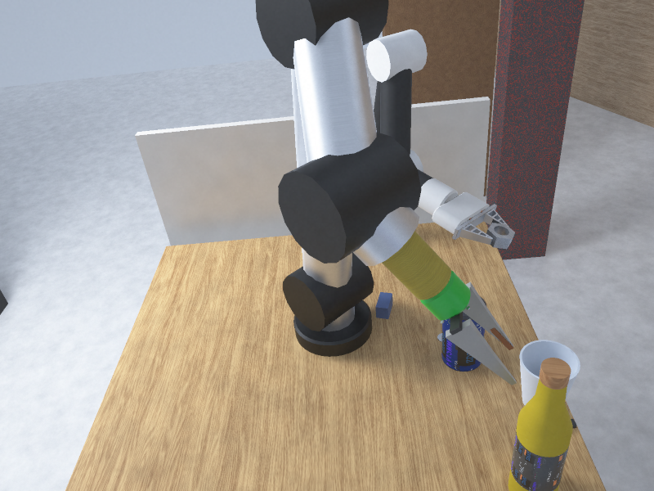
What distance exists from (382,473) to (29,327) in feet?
6.385

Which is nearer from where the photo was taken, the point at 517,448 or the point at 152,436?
the point at 517,448

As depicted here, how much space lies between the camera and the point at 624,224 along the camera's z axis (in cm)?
237.3

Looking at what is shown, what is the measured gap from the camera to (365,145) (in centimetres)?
57.9

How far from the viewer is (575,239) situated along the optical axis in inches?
91.49

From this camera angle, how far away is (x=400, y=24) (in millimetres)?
2218

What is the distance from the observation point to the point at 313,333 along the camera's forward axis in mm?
950

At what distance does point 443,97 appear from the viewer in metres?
2.394

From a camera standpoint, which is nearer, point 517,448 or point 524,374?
point 517,448

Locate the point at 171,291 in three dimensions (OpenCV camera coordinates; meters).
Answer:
(-0.326, 0.097, 1.146)

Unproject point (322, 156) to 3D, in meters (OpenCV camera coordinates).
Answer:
(-0.005, -0.094, 0.578)

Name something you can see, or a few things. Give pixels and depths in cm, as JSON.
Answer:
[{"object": "bottle", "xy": [543, 432], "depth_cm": 61.5}, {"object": "nut", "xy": [500, 235], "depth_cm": 85.6}, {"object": "block", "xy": [384, 305], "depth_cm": 100.3}]

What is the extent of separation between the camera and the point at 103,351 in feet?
6.757

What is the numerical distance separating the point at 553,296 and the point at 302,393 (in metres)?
1.462

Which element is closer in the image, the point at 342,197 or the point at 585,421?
the point at 342,197

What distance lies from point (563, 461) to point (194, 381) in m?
0.583

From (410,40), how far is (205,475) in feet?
2.454

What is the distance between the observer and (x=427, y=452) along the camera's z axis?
2.553 feet
